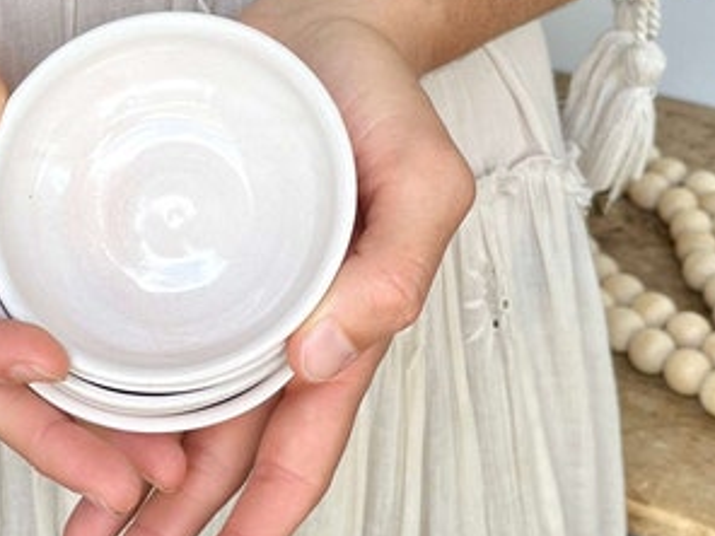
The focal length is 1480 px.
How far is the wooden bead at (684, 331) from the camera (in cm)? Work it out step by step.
Opposite edges: (664, 327), (711, 327)
Actual span ≈ 3.0 cm
Span in the image = 711 - 664 = 47 px
Distance from the camera = focal length * actual span / span in the image = 1480 * 3.0 / 47 = 94.5 cm
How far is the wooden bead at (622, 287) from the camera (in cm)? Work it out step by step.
Opposite edges: (601, 287), (645, 287)
Actual span ≈ 3.0 cm
Span in the image = 645 - 601 = 44 px
Distance from the camera = focal length * actual span / span in the image = 1480 * 3.0 / 44 = 100.9 cm
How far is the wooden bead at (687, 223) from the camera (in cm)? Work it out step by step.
Opposite edges: (667, 225), (712, 226)
Actual span ≈ 3.2 cm
Span in the image = sqrt((712 - 667)^2 + (226 - 225)^2) = 45 px
Distance from the camera = focal length * actual span / span in the image = 1480 * 3.2 / 45 = 105.2 cm
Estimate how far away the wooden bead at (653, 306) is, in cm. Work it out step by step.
Opposite edges: (639, 293), (668, 321)
Actual span ≈ 2.7 cm
Span in the image = sqrt((668 - 639)^2 + (321 - 293)^2) = 40 px
Distance from the camera = focal length * actual span / span in the image = 1480 * 2.7 / 40 = 99.9 cm
